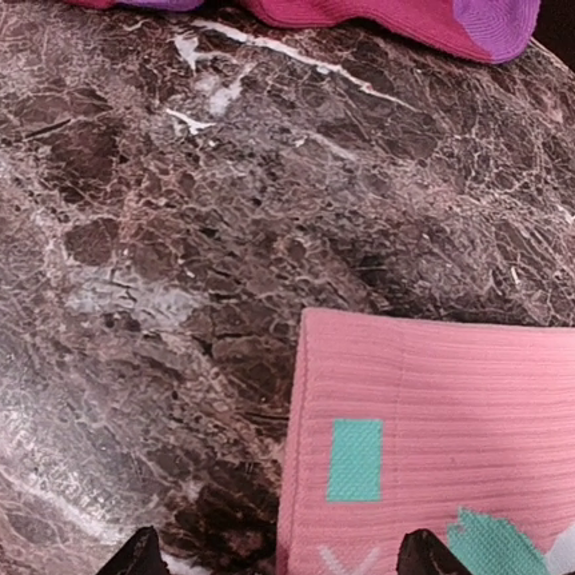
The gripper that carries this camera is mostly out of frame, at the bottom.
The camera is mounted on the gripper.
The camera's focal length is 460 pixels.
What is the Euclidean distance from the gripper fingertips to the sock at <551, 450>?
A. 28.2 inches B. 6.9 inches C. 3.4 inches D. 13.9 inches
C. 3.4 inches
